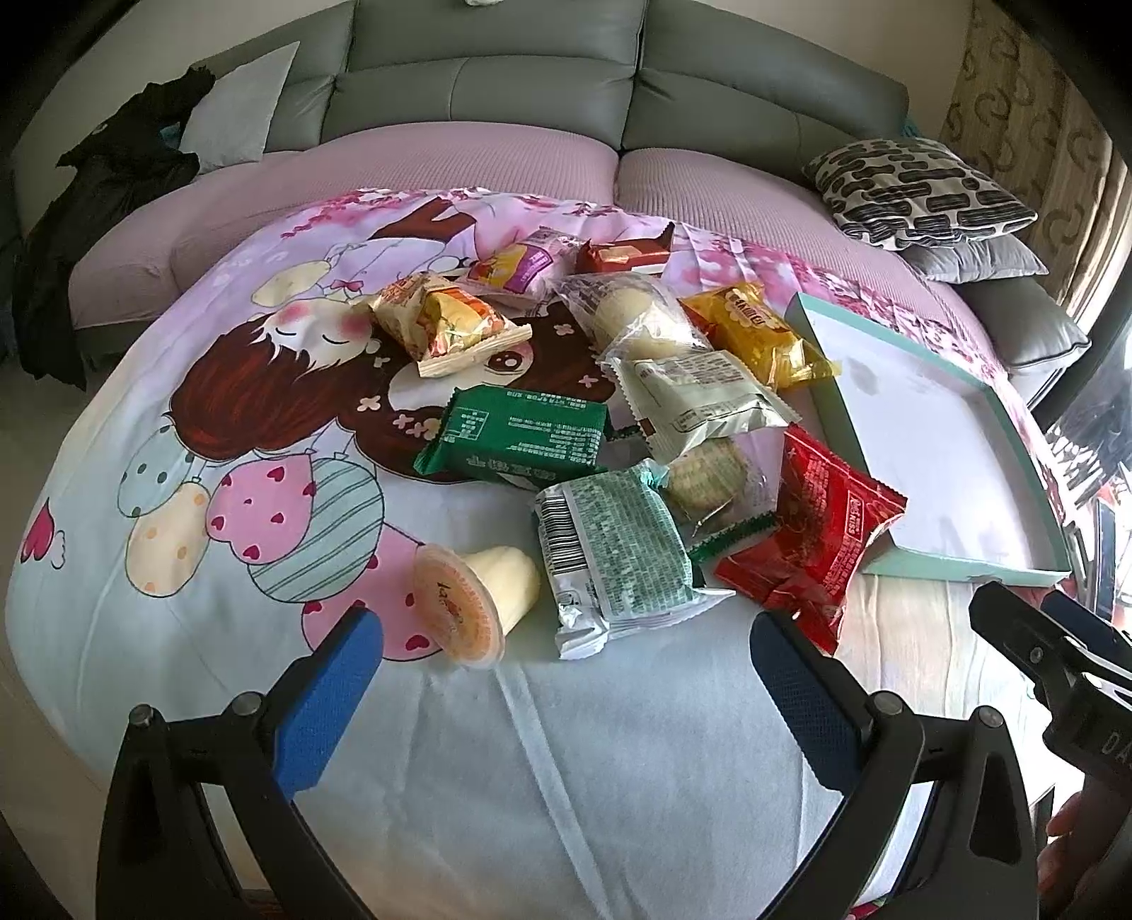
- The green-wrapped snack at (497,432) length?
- From one end to the other, the green-wrapped snack at (497,432) is roughly 6.8 cm.
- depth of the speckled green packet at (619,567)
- The photo places the speckled green packet at (619,567) at a depth of 15.1 cm.
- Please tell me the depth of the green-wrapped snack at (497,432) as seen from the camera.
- Looking through the camera, the green-wrapped snack at (497,432) is about 18.3 cm away.
